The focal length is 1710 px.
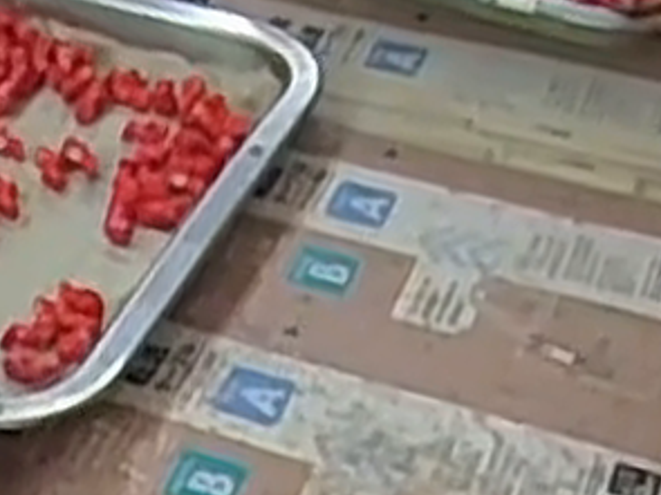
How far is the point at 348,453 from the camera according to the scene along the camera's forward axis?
483mm

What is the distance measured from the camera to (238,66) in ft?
1.992

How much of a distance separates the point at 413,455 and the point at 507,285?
0.079 meters

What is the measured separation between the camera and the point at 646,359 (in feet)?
1.700

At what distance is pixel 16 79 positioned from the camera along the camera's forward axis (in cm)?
59.9

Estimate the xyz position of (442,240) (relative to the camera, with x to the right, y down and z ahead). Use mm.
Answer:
(35, -2, 557)

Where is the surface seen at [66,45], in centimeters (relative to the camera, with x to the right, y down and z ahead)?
(-9.6, -7.4, 61.9)

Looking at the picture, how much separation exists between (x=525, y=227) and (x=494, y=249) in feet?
0.058

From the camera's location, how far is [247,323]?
1.708 feet

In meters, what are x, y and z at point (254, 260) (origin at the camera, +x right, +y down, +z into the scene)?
(-0.024, 0.004, 0.544)

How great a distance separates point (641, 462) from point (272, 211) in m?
0.147

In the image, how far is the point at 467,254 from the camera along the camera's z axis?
551 mm

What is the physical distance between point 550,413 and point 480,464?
2.8 centimetres

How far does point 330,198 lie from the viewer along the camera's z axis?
57.0 cm

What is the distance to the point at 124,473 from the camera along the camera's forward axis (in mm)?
472

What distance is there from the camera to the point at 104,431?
1.589 feet

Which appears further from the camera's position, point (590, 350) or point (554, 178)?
point (554, 178)

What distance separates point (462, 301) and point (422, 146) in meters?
0.082

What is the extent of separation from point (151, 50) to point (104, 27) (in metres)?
0.022
